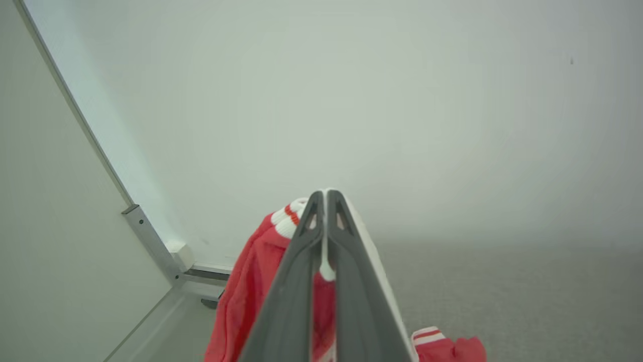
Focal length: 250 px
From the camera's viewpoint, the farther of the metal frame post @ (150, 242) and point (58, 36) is the metal frame post @ (150, 242).
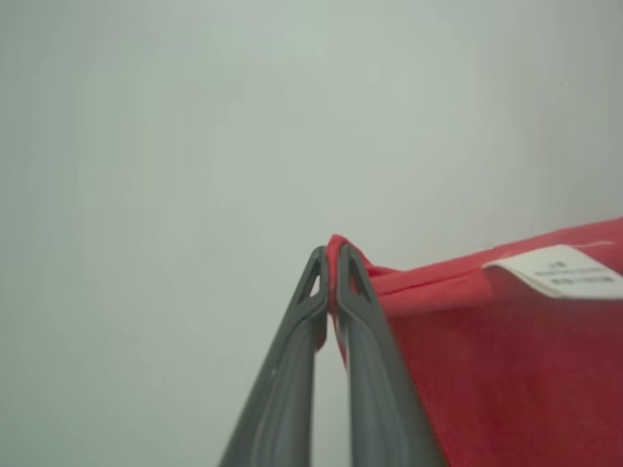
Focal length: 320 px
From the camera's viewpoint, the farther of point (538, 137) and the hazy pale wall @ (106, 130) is point (538, 137).
